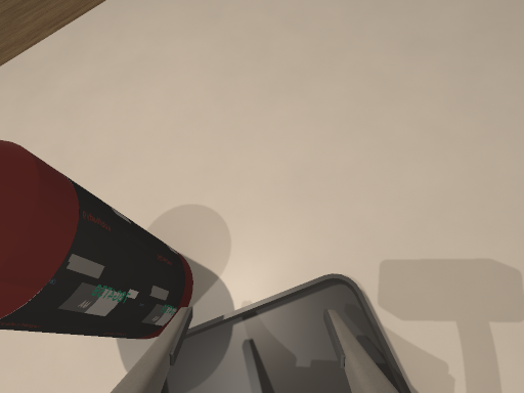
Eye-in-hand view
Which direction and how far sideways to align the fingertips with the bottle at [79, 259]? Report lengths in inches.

2.9 inches to the left

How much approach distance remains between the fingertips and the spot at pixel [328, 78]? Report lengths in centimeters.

17.1 centimeters

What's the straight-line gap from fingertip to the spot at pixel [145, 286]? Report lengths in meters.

0.066 meters

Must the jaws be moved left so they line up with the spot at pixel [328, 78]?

No

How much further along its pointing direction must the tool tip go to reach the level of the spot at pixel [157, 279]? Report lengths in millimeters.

27 millimeters

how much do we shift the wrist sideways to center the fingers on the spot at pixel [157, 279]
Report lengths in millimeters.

60 millimeters to the left

